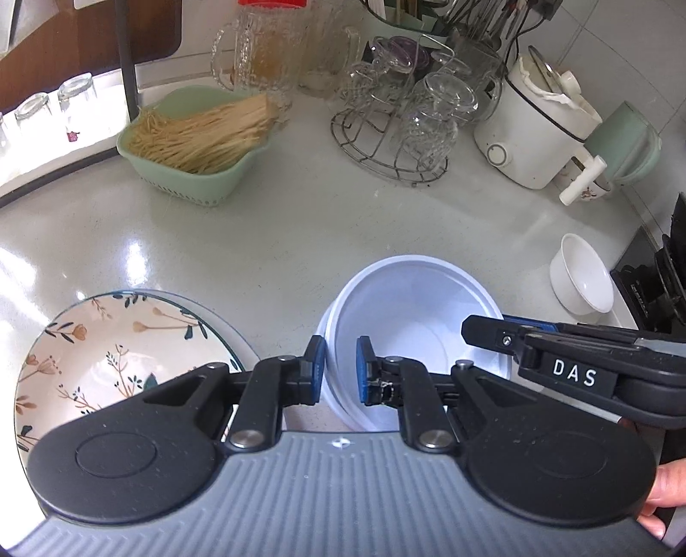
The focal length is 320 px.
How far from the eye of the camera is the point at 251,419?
0.07 meters

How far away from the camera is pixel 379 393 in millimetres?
104

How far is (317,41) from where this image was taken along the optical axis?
14.39 inches

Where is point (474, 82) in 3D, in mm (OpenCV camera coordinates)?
(211, -299, 419)

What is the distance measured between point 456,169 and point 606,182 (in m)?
0.38

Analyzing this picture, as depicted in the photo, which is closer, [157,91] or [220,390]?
[220,390]

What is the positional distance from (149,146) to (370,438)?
0.30 m

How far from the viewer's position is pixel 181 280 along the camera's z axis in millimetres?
246

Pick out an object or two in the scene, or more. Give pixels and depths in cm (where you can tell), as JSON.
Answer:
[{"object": "floral plate", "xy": [107, 351], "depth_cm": 17.4}, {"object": "pale blue bowl", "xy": [411, 312], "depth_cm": 20.8}, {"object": "stove", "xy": [660, 279]}, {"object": "green kettle", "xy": [626, 145]}, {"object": "white cooker", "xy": [535, 133], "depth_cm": 37.9}, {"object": "small white bowl", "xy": [580, 279]}]

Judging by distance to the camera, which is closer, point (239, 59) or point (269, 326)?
point (269, 326)

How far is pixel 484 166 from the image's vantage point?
0.46 metres

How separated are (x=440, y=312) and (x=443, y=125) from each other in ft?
0.71

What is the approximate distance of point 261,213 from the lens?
302 mm

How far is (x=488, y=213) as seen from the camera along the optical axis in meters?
0.40

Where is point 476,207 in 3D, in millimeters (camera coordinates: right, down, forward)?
(179, -82, 396)

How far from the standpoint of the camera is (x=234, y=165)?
26.1cm

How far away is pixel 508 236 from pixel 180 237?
38.6cm

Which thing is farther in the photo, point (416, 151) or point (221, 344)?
point (416, 151)
